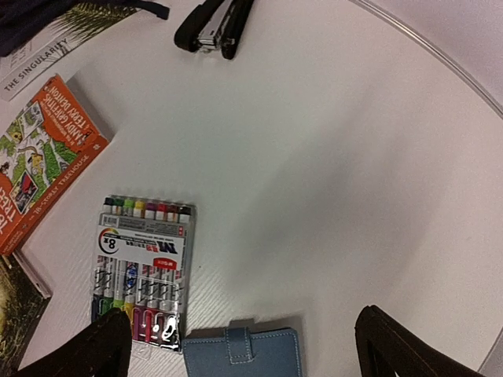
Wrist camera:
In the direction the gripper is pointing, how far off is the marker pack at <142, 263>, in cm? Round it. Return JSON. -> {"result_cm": 12}
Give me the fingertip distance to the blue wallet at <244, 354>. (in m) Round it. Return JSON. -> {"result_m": 0.15}
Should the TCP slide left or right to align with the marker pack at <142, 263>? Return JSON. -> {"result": "left"}
